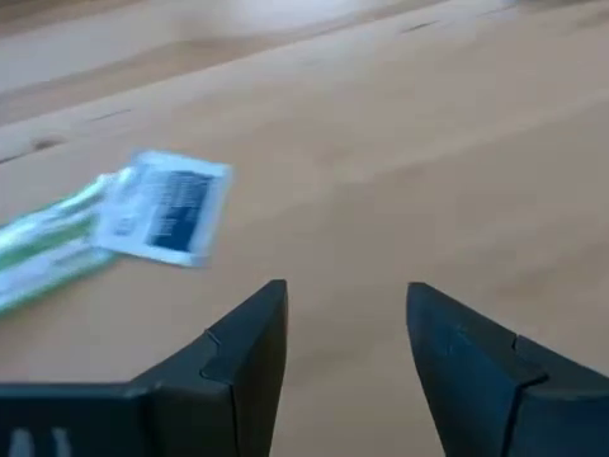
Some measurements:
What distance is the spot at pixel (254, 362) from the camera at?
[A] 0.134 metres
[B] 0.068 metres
B
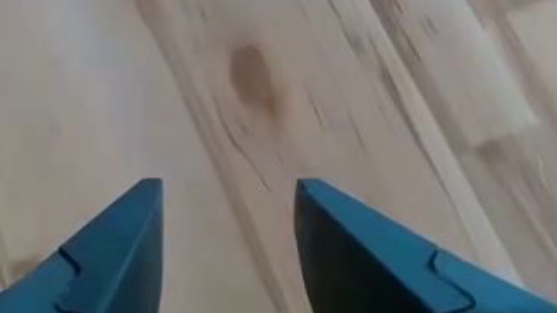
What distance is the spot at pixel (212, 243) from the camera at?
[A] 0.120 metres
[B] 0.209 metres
B
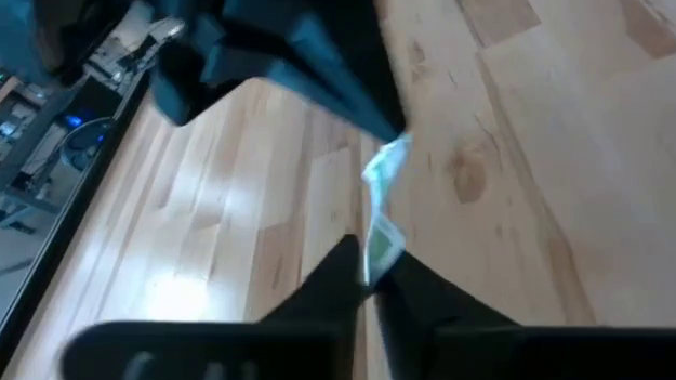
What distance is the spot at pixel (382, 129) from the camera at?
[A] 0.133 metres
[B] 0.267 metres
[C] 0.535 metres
A
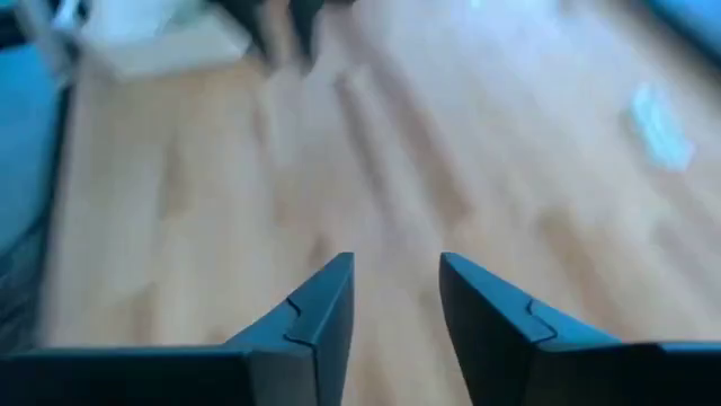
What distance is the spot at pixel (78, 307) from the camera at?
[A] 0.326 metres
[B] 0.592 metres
A
